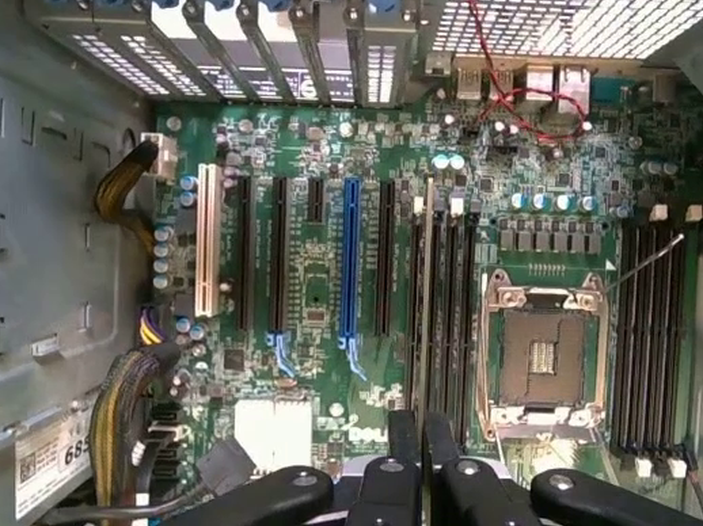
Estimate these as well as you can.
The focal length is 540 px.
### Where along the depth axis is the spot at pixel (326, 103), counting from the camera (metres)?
0.307 metres

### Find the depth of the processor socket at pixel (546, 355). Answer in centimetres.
30.9 centimetres

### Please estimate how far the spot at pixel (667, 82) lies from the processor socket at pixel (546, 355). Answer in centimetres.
16.6 centimetres

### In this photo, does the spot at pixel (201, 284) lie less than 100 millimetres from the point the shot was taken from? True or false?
false

